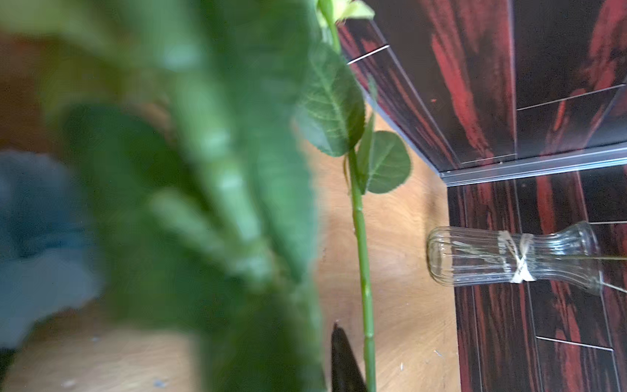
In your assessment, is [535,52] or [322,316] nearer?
[322,316]

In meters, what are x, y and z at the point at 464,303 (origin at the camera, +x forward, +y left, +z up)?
(0.629, -0.385, -0.258)

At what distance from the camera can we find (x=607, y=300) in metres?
0.482

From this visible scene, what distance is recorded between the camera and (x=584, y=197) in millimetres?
533

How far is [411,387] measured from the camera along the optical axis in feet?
1.110

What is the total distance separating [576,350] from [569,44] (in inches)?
22.55

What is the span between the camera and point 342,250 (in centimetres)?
23.8

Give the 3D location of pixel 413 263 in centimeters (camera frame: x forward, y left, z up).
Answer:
(39.7, -16.1, -10.1)

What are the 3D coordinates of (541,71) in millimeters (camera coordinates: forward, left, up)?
(286, -263, 134)

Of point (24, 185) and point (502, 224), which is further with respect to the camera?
point (502, 224)

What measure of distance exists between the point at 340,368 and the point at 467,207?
0.721 m

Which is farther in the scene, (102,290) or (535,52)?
(535,52)

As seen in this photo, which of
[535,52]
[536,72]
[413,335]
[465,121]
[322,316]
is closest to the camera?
[322,316]

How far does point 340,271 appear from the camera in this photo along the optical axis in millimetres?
230

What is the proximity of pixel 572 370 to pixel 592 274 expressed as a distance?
12.87 inches

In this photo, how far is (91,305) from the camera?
0.314 feet

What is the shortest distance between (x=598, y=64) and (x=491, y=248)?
249 millimetres

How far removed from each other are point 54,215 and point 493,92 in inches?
16.83

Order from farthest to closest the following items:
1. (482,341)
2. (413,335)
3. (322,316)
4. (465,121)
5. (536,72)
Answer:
(482,341) > (465,121) > (413,335) > (536,72) > (322,316)

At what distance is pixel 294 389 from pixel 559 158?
70.6cm

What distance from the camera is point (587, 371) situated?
0.480 metres

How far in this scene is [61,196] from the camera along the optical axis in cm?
9.3

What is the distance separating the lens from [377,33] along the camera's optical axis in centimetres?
24.6
